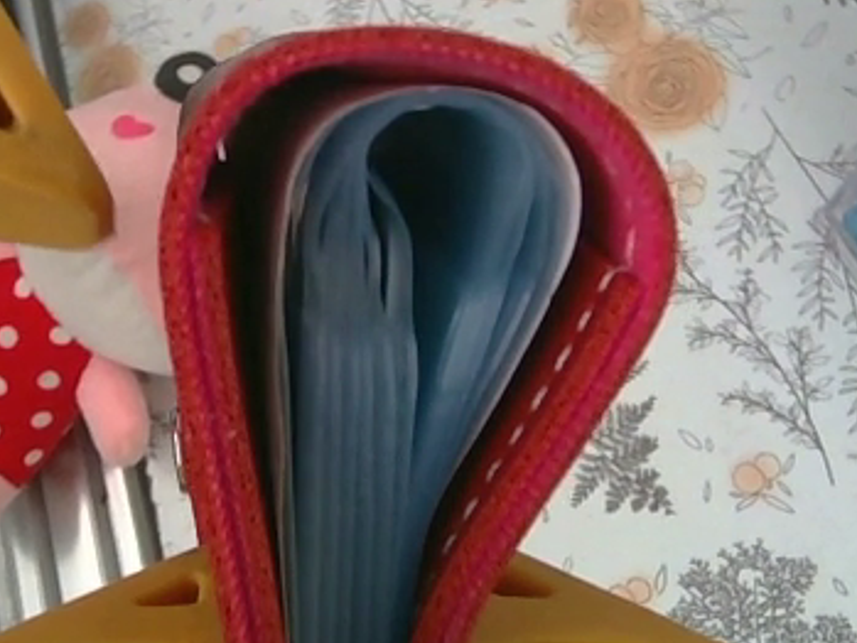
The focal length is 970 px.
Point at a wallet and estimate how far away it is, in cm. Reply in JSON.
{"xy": [418, 236], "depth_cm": 6.6}
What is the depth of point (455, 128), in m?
0.063
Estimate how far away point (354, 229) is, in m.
0.061
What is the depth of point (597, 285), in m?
0.061
